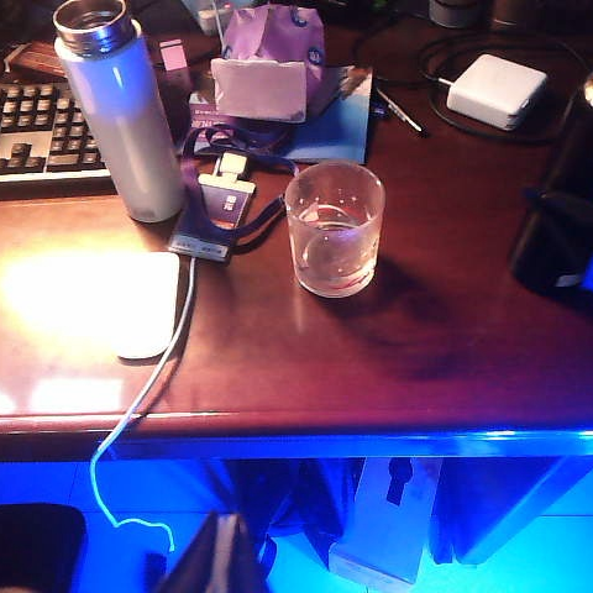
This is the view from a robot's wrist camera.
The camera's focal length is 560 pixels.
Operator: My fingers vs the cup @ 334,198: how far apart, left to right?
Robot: Right: 5.2 cm.
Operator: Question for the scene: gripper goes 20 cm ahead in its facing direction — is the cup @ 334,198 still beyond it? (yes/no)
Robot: Yes.
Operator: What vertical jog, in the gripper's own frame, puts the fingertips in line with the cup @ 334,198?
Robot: Down: 8.0 cm.
